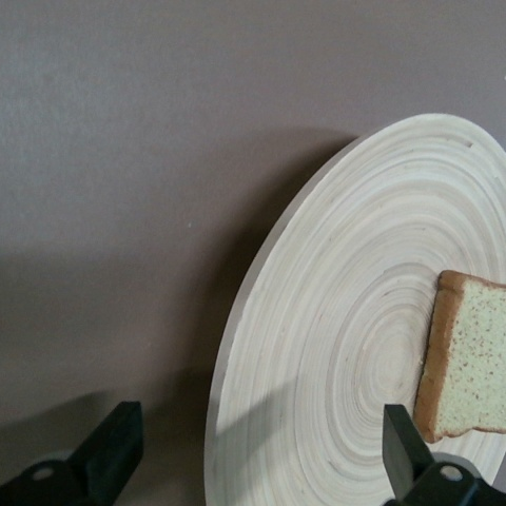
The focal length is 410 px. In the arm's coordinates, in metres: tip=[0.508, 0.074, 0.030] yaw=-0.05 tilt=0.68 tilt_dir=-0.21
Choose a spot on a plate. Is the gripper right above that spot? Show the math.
Plate: at (424, 197)
Going straight down, the gripper lands at: (254, 404)
Offset right in the image ≈ 0.129 m
Offset up in the image ≈ 0.081 m
Image right, in the arm's axes = (cos(yaw), sin(yaw)) = (cos(-0.05), sin(-0.05)) = (0.999, -0.050)
Image up, in the arm's axes = (-sin(yaw), cos(yaw)) = (0.050, 0.999)
Move = offset right × image right + offset up × image up = 0.129 × (0.999, -0.050) + 0.081 × (0.050, 0.999) = (0.133, 0.074) m
New position = tip + move = (0.508, 0.074) + (0.133, 0.074) = (0.641, 0.148) m
Length of the move = √(0.133² + 0.074²) = 0.152 m
Lined up (within 0.02 m)? 0.152 ≥ 0.02, so no
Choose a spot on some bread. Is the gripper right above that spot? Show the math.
Bread: at (501, 343)
Going straight down, the gripper lands at: (254, 404)
Offset right in the image ≈ 0.200 m
Offset up in the image ≈ -0.024 m, after correcting for the viewing angle (in raw pixels, the point is above the landing spot)
Image right, in the arm's axes = (cos(yaw), sin(yaw)) = (cos(-0.05), sin(-0.05)) = (0.999, -0.050)
Image up, in the arm's axes = (-sin(yaw), cos(yaw)) = (0.050, 0.999)
Move = offset right × image right + offset up × image up = 0.200 × (0.999, -0.050) + (-0.024) × (0.050, 0.999) = (0.199, -0.034) m
New position = tip + move = (0.508, 0.074) + (0.199, -0.034) = (0.707, 0.040) m
Length of the move = √(0.199² + (-0.034)²) = 0.202 m
Lined up (within 0.02 m)? 0.202 ≥ 0.02, so no
